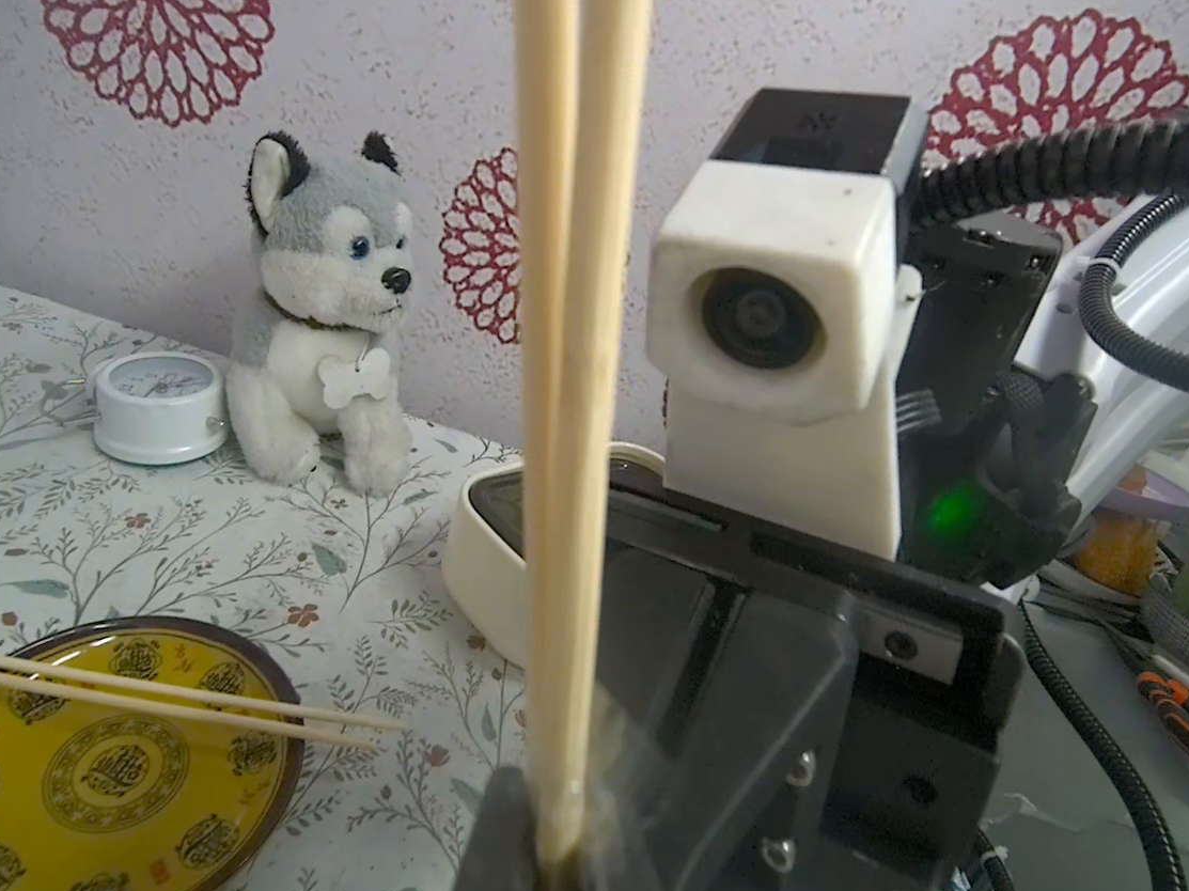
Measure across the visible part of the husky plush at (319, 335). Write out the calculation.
True size ≈ 21.0 cm
Opposite edges: (317, 465), (322, 158)
Size in pixels = √((322 - 317)² + (465 - 158)²) = 307 px
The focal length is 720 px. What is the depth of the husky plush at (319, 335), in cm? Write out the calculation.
Distance from the camera = focal length × true size / size in pixels = 720 × 21.0 / 307 = 49.3 cm
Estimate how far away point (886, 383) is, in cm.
11.7
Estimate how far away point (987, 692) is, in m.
0.131
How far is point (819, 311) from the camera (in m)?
0.101
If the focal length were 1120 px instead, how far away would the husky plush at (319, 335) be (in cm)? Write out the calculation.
Distance from the camera = focal length × true size / size in pixels = 1120 × 21.0 / 307 = 76.6 cm
